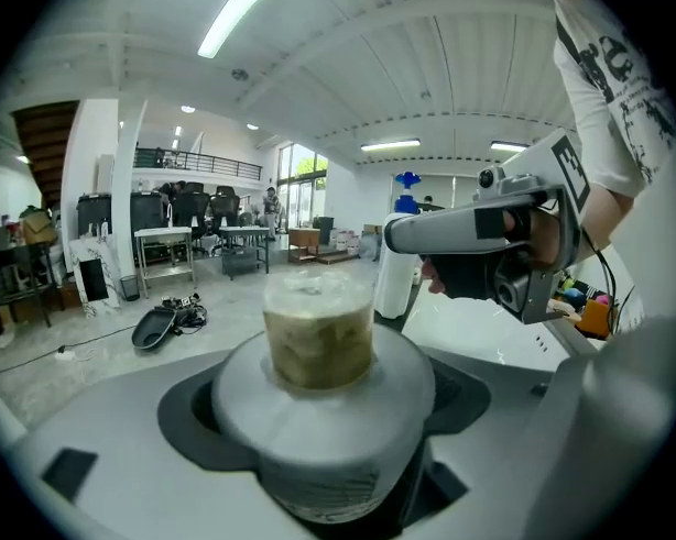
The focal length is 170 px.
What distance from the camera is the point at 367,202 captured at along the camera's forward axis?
540.2 cm

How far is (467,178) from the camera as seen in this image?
3747mm

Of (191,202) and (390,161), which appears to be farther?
(390,161)

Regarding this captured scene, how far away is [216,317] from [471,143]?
5626mm

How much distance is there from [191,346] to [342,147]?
5.329 metres

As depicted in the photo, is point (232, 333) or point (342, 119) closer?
point (232, 333)

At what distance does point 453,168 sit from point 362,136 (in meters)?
2.767

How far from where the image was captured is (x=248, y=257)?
3.040 metres

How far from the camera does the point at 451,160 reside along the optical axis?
3744mm

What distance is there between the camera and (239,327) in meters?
1.483

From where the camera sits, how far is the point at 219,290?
2.108 meters

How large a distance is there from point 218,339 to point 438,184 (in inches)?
235.98

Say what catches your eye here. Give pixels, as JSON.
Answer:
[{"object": "bottle", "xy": [323, 411]}]

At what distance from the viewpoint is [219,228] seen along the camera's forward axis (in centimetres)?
240.7

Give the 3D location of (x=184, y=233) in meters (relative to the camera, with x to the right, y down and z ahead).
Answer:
(-2.114, -0.498, 1.777)

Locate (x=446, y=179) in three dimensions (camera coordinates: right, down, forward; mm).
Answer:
(3215, -2663, 4074)

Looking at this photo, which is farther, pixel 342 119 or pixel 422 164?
pixel 422 164

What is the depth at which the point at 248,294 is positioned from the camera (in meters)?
2.175
